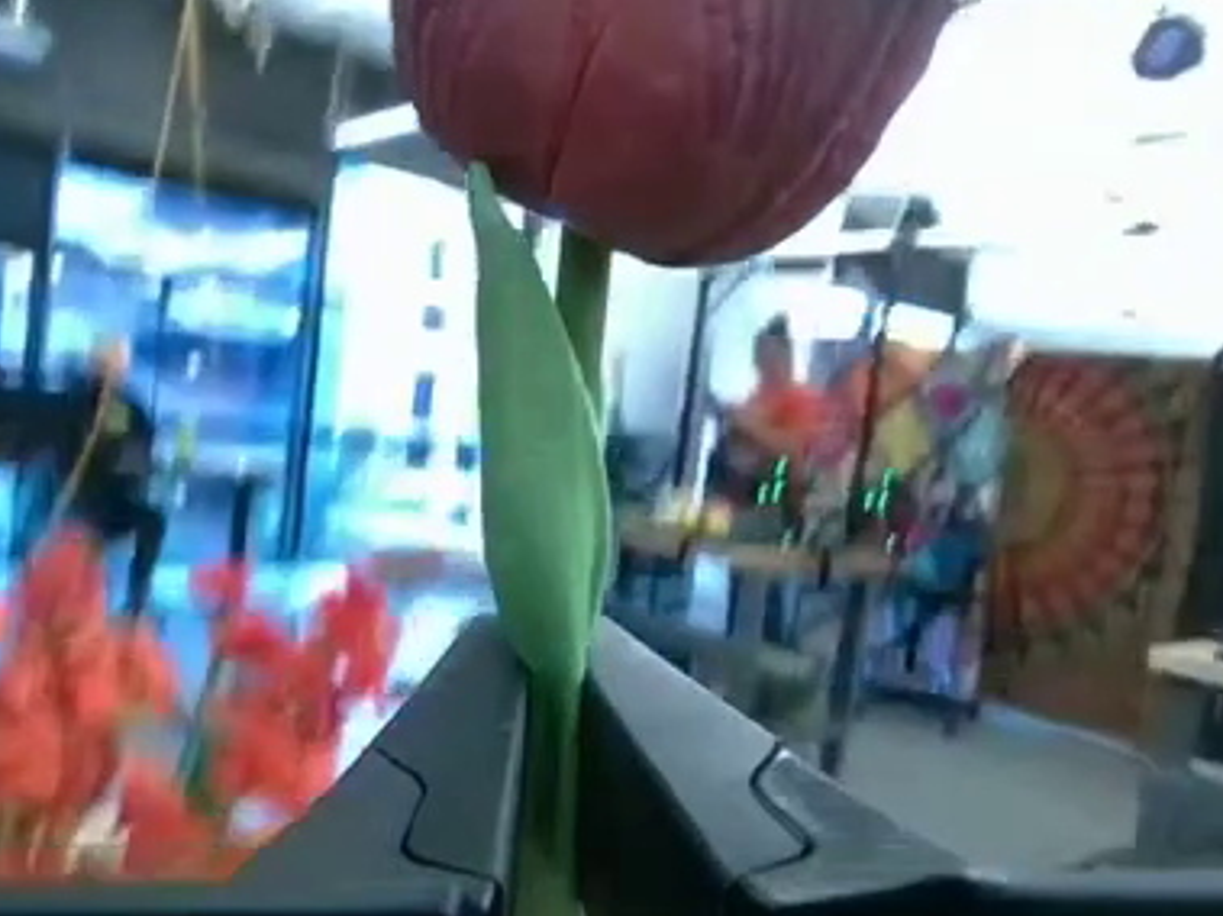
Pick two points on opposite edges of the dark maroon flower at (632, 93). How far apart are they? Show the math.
Actual size ≈ 4.7 cm
Endpoints: (408, 93), (908, 93)
Apparent size = 908 − 408 = 500 px
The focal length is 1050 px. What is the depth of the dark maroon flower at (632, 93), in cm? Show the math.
Distance = focal length × actual size / apparent size = 1050 × 4.7 / 500 = 9.9 cm
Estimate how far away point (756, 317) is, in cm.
461.4
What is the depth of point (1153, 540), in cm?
417.1
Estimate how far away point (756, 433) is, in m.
4.353
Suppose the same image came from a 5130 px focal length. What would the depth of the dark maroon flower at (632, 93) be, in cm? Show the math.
Distance = focal length × actual size / apparent size = 5130 × 4.7 / 500 = 48.2 cm
